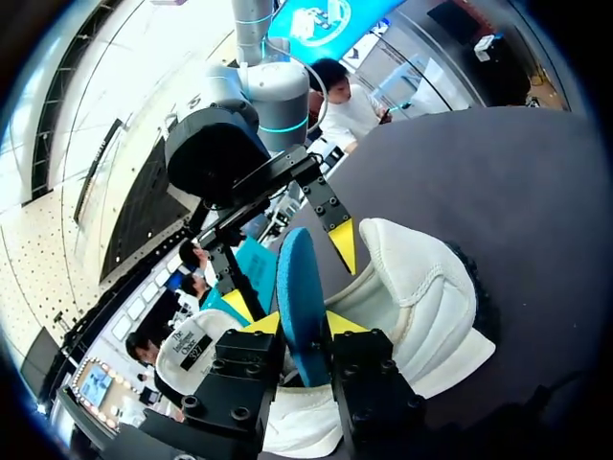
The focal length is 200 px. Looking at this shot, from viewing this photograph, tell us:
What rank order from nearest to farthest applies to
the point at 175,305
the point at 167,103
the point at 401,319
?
the point at 401,319, the point at 167,103, the point at 175,305

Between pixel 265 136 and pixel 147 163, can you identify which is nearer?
pixel 265 136

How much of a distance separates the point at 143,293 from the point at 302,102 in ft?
23.549

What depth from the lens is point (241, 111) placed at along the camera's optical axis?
0.614ft

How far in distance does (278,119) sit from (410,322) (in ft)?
1.029

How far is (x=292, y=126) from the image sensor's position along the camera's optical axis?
0.996ft

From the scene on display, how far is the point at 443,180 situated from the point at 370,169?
302 millimetres

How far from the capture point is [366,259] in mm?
292

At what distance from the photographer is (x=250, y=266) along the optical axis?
57.3cm

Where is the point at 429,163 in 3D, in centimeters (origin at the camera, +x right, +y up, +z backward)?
(21.4, 12.2, -28.4)

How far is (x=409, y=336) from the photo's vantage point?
73 mm

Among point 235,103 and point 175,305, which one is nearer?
point 235,103

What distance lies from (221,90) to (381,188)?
34.0cm

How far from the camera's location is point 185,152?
0.111 m

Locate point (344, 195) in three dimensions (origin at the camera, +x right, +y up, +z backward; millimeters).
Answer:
(112, 109, -558)

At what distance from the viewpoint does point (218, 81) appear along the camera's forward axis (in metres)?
0.182

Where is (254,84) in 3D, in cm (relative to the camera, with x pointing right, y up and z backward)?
(-7.2, 21.4, -22.5)

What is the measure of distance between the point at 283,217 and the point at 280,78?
231.6 cm

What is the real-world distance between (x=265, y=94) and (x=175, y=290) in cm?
661.5

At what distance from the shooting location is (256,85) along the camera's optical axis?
8.86 inches

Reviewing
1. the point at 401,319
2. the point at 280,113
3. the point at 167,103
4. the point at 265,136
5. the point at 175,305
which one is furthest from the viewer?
the point at 175,305

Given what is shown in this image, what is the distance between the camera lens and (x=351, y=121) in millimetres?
1049

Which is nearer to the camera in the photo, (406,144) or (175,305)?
(406,144)
